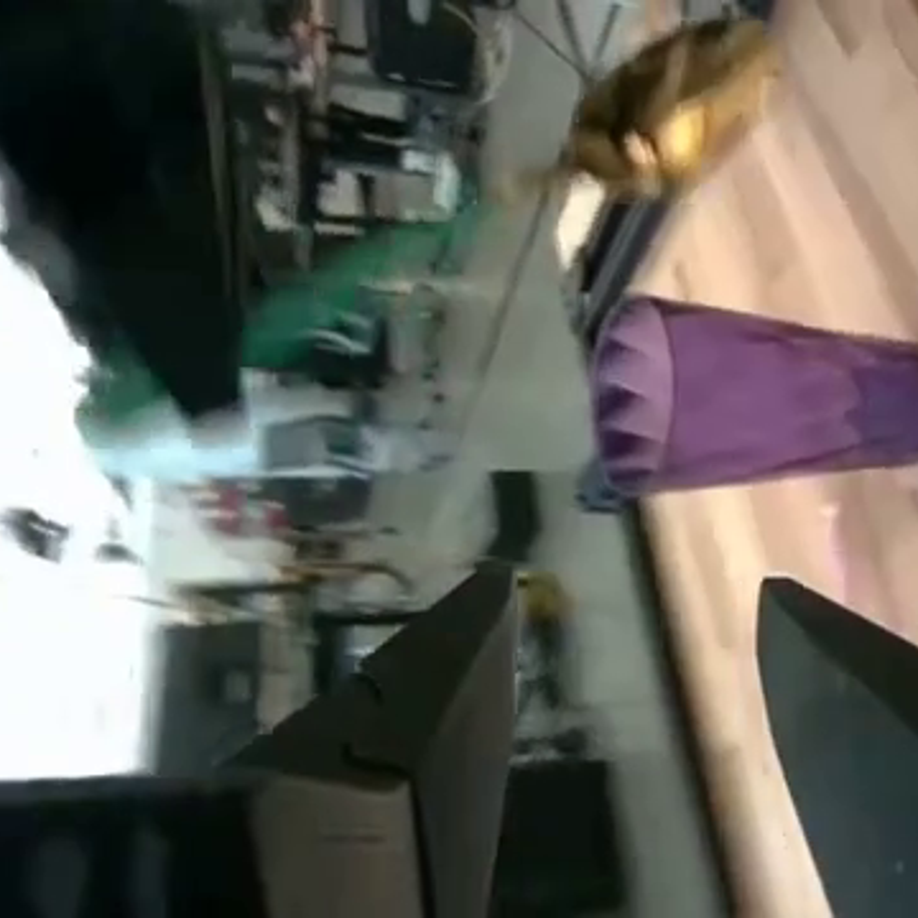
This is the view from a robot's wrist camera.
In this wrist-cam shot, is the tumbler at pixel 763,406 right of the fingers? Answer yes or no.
yes
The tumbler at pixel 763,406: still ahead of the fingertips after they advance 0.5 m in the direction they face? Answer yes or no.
no
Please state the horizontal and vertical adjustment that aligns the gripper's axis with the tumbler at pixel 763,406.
right: 0.072 m and down: 0.039 m
